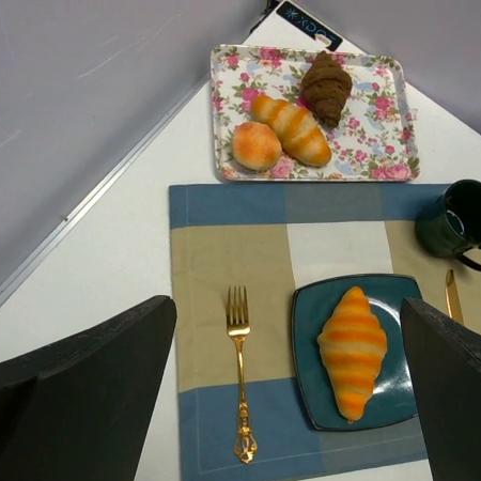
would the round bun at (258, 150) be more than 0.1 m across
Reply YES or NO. NO
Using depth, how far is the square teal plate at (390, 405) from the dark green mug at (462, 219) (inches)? about 11.1 in
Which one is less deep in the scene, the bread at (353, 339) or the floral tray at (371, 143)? the bread
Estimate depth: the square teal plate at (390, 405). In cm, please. about 51.1 cm
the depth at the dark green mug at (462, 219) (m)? about 0.603 m
